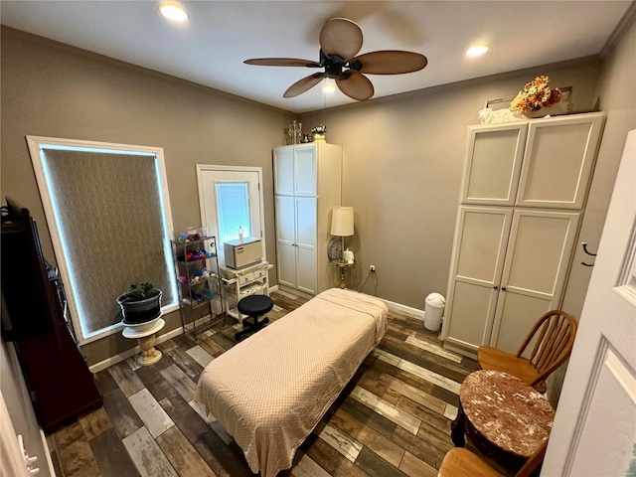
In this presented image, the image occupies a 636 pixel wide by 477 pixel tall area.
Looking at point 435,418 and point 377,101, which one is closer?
point 435,418

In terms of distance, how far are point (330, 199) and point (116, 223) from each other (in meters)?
2.35

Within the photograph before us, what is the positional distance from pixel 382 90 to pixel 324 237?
6.17ft

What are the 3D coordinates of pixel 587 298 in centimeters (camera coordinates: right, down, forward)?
(81, 18, 74)

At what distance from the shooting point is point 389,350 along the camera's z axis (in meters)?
2.62

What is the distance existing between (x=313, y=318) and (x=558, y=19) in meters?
2.65

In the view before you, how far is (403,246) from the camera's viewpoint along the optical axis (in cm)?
320

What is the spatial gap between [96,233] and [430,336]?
3494 millimetres

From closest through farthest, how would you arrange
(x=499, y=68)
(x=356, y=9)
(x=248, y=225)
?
(x=356, y=9), (x=499, y=68), (x=248, y=225)

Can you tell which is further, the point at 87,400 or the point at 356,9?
the point at 87,400

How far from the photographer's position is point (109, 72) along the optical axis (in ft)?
6.84

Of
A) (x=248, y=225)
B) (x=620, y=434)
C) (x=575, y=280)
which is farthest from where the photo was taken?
(x=248, y=225)

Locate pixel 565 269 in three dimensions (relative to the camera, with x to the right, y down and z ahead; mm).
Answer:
(1922, 243, 1929)

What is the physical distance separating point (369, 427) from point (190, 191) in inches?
109

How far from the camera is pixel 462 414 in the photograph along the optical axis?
4.82ft

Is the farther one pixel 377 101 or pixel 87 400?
pixel 377 101

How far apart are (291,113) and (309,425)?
12.5ft

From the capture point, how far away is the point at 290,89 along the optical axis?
1974 mm

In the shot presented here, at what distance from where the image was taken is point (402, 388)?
84.4 inches

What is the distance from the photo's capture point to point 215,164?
9.70ft

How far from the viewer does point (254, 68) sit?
2221mm

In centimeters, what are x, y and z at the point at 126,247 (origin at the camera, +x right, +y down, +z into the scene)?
(-182, 9, 237)

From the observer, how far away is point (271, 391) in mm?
1461
